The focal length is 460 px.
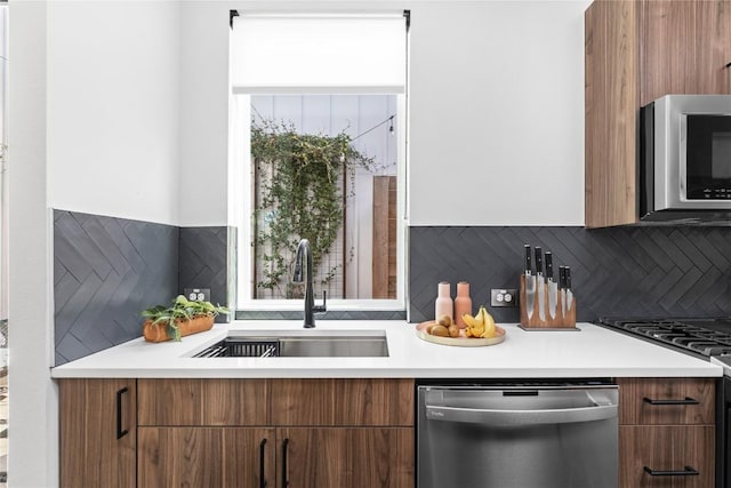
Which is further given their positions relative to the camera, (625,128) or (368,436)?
(625,128)

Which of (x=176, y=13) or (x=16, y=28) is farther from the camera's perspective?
(x=176, y=13)

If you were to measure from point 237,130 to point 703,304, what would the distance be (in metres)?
2.41

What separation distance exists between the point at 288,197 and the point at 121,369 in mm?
1230

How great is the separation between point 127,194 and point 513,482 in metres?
1.66

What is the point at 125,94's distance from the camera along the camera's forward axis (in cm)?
172

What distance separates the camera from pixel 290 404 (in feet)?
4.61

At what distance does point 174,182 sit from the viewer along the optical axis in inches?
84.8

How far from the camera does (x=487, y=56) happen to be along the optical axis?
2.18 m

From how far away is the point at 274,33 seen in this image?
2254 mm

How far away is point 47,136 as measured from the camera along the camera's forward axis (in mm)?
1321

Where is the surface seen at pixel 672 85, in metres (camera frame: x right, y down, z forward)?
(1.17, -0.61, 1.75)

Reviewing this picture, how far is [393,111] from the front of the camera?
2.37 meters

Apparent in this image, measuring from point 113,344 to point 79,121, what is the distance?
0.77 metres

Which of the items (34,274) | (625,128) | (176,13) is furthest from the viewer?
(176,13)

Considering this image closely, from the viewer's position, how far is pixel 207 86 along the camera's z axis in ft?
7.25

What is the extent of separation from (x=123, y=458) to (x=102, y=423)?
0.13 metres

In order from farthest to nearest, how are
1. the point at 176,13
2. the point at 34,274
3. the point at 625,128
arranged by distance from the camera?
the point at 176,13 → the point at 625,128 → the point at 34,274

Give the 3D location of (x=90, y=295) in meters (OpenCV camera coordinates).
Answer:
(-0.90, 0.17, 1.51)

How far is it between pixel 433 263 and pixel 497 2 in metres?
1.27

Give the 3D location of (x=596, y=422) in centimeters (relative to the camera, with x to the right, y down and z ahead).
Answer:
(70, 54, 139)

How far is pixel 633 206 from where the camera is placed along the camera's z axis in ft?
5.81

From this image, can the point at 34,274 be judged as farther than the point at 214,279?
No
